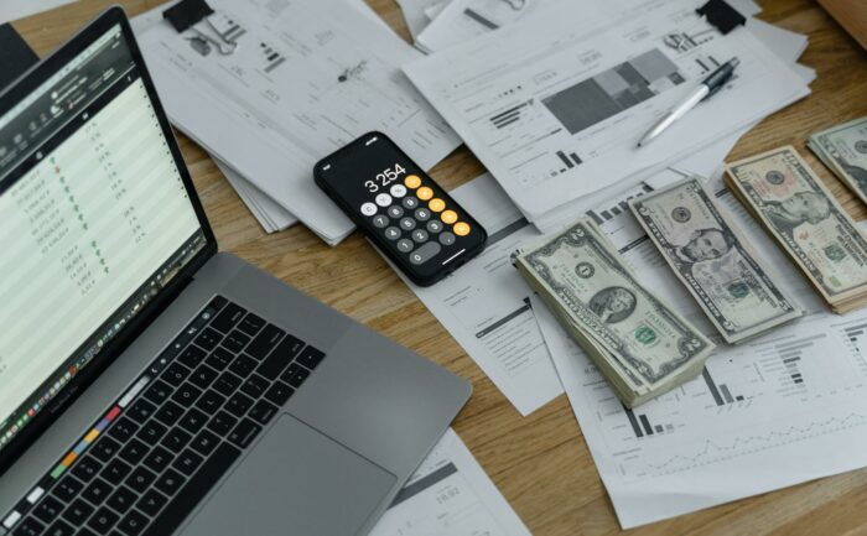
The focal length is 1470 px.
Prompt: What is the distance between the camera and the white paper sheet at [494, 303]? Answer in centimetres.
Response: 111.8 centimetres

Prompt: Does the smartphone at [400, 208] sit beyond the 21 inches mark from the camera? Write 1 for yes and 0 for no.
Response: 1

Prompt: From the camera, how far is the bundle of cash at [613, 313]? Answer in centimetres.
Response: 109.4 centimetres

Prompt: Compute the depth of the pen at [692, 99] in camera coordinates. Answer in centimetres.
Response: 120.2 centimetres

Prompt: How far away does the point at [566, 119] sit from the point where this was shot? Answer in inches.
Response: 47.5 inches

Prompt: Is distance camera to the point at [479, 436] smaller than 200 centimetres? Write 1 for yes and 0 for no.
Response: 1

